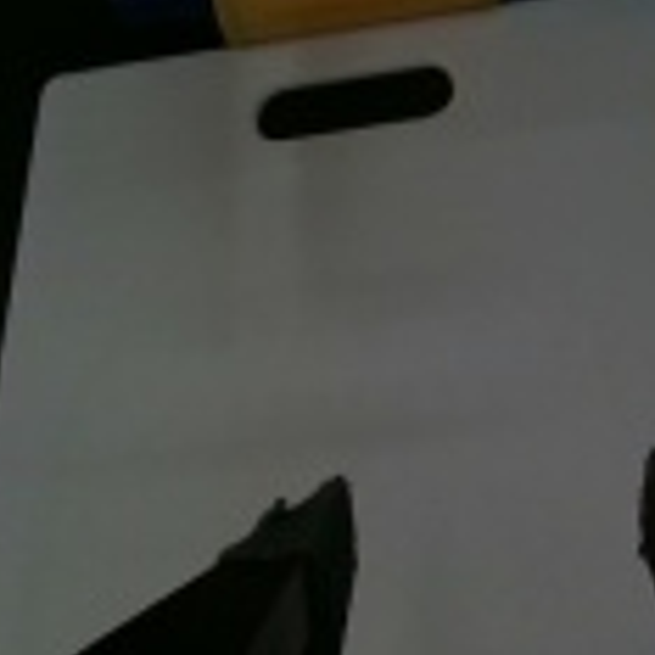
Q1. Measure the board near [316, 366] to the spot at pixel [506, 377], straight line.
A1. approx 7 cm

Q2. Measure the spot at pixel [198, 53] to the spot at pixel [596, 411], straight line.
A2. approx 20 cm

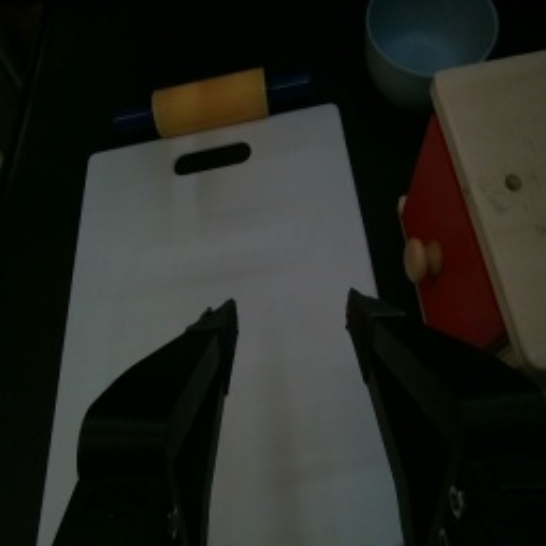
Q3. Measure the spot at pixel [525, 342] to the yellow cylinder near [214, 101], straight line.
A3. approx 28 cm

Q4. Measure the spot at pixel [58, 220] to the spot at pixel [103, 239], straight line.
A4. approx 6 cm

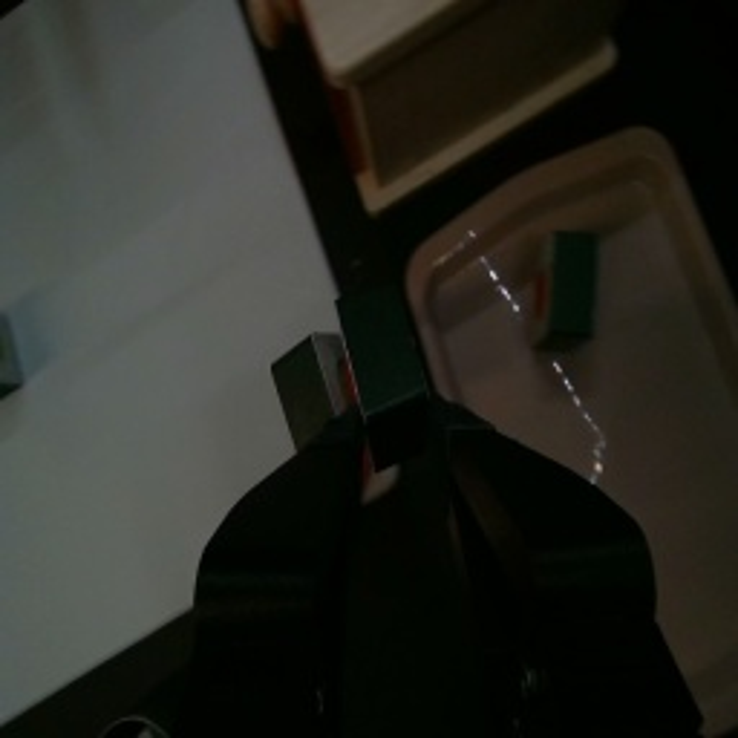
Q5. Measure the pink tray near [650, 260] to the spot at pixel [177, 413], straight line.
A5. approx 26 cm

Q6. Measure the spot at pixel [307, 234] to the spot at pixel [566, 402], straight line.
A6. approx 16 cm

